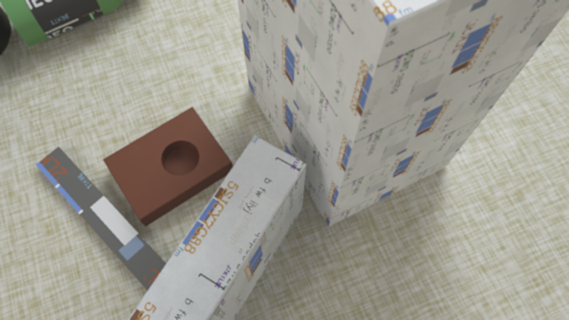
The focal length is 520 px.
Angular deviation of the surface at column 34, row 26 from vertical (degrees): 18°
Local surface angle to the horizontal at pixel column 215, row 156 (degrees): 0°
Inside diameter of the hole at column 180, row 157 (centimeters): 2.6 cm
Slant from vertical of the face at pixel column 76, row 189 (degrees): 90°
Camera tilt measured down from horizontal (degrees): 68°
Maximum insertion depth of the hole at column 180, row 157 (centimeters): 1.1 cm
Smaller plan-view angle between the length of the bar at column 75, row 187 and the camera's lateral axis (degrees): 45°
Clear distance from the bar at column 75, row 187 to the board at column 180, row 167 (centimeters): 0.6 cm
